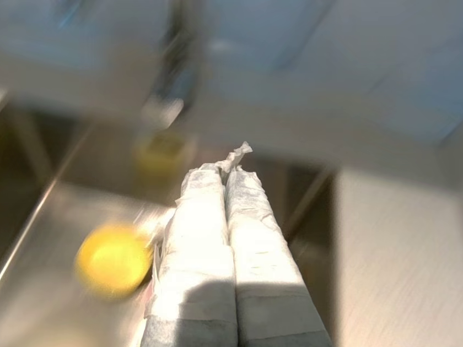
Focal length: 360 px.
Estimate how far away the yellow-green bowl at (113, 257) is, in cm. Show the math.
Physical size ≈ 12.0 cm
Edges: (82, 242), (146, 274)
Apparent size = √((146 - 82)² + (274 - 242)²) = 72 px
Depth = focal length × physical size / apparent size = 360 × 12.0 / 72 = 60.0 cm
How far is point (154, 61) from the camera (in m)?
0.508
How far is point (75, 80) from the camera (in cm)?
55.3
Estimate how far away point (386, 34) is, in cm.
40.6
